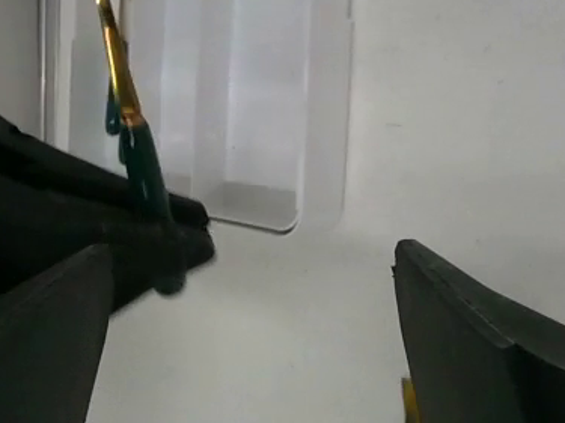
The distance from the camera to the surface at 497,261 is 0.313 meters.
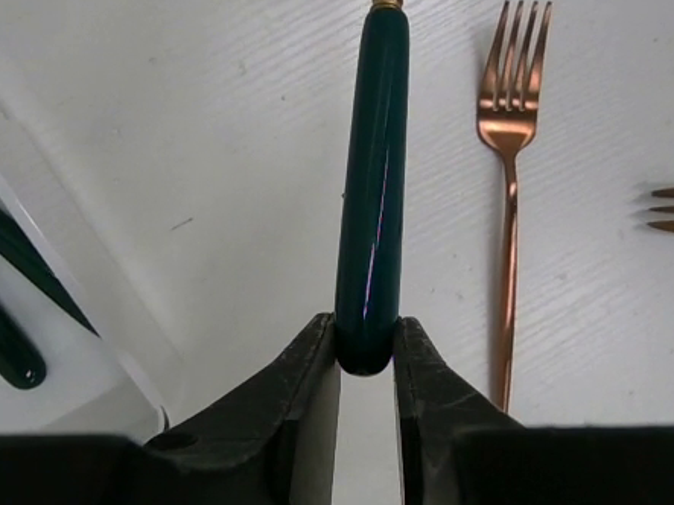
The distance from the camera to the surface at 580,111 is 0.254 meters.
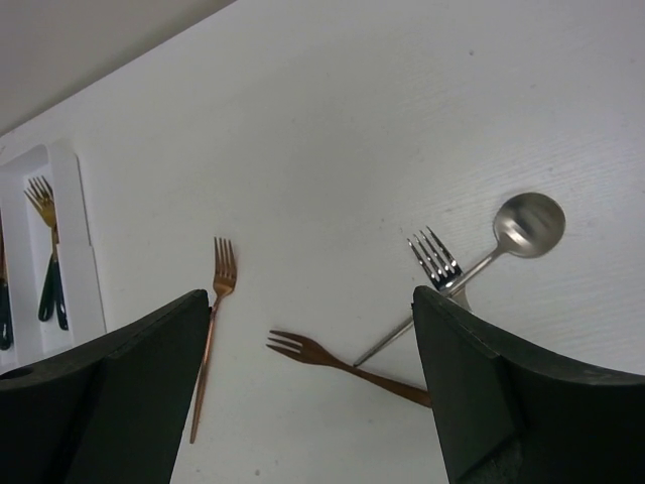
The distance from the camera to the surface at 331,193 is 0.379 meters.
